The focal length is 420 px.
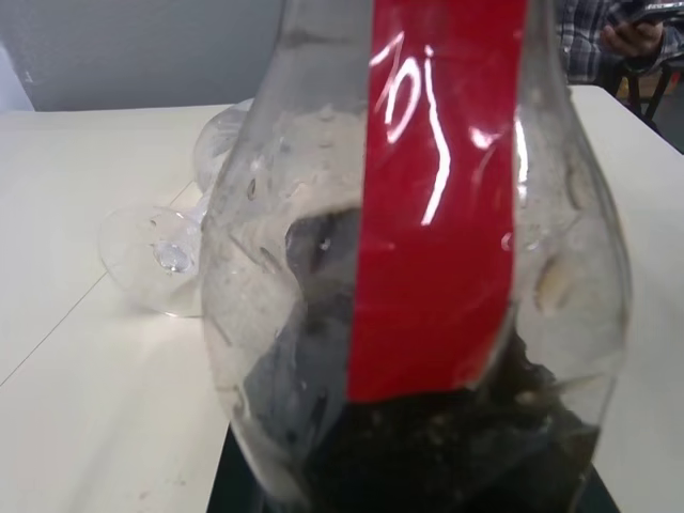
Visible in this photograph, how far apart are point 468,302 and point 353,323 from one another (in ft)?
0.143

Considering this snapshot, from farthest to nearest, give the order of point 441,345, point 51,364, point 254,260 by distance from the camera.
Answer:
1. point 51,364
2. point 254,260
3. point 441,345

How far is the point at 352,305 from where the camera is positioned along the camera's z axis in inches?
3.86

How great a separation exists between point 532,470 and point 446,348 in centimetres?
3.5

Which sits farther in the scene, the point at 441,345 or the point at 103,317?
the point at 103,317

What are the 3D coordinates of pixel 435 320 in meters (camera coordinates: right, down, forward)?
(0.023, 0.016, 0.106)

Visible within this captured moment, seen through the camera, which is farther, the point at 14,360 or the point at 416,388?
the point at 14,360

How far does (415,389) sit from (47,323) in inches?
10.80

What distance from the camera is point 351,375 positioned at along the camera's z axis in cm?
7.0

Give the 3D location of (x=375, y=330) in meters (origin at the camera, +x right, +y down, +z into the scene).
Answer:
(0.006, 0.014, 0.083)

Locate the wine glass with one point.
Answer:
[170,250]

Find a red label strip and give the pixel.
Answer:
(433, 202)

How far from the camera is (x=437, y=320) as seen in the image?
0.348 ft

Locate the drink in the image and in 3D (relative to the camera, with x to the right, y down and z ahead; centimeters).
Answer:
[429, 450], at (1.2, 2.7, 5.8)

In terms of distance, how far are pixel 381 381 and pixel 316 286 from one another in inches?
1.74

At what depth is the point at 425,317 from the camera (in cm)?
10.4

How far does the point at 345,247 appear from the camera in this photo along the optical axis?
123mm

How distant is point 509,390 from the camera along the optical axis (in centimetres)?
7.8

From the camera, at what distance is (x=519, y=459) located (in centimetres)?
6.1

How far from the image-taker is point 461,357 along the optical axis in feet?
0.304
